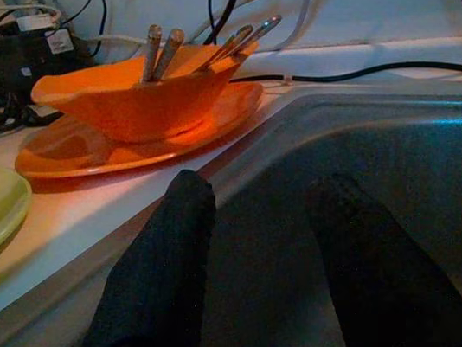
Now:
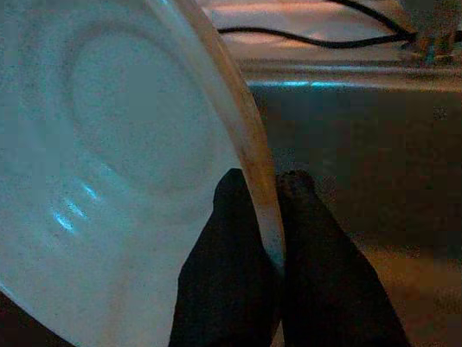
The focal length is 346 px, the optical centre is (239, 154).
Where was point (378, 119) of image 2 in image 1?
out of view
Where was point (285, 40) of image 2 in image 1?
[461, 74]
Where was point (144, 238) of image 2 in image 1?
hidden
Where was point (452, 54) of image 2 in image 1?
out of view
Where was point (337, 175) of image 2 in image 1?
out of view
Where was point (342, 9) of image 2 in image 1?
out of view
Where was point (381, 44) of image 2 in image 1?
out of view
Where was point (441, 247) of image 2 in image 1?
out of view
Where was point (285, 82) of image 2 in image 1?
out of view
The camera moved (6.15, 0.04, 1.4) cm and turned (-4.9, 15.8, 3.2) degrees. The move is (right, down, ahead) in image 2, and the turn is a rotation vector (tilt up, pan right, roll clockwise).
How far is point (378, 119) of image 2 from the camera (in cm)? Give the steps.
In image 1: out of view, so can't triangulate
Estimated depth ~ 25.1 cm
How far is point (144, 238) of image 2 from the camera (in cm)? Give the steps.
In image 1: hidden, so can't triangulate
Estimated depth ~ 15.7 cm
